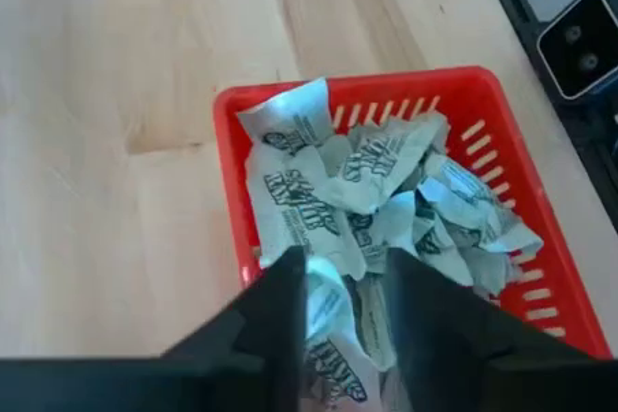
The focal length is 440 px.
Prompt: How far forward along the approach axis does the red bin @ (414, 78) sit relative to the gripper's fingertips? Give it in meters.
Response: 0.079

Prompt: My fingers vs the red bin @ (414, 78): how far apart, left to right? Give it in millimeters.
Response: right by 31

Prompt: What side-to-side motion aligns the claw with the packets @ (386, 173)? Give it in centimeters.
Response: right by 1.7

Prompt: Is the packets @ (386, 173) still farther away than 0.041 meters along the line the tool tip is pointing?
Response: Yes

